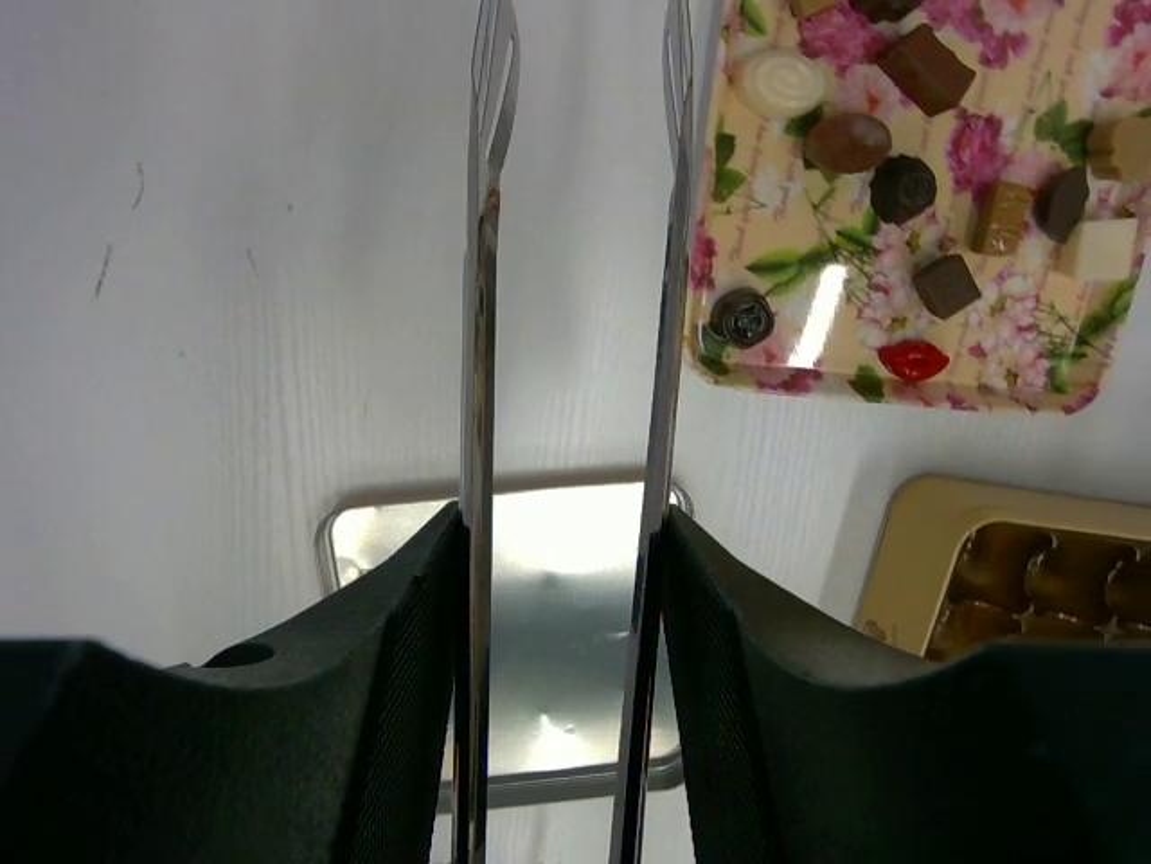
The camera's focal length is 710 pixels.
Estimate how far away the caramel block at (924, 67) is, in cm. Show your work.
Real size ~ 3.7 cm
Endpoints: (897, 40), (960, 103)
Apparent size = sqrt((960 - 897)**2 + (103 - 40)**2) = 89 px
Depth = focal length * real size / apparent size = 710 * 3.7 / 89 = 29.5 cm
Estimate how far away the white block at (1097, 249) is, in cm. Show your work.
Real size ~ 2.6 cm
Endpoints: (1096, 222), (1099, 279)
Apparent size = sqrt((1099 - 1096)**2 + (279 - 222)**2) = 57 px
Depth = focal length * real size / apparent size = 710 * 2.6 / 57 = 32.4 cm
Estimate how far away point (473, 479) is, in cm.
34.2
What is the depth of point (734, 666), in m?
0.077
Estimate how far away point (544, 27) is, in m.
0.294
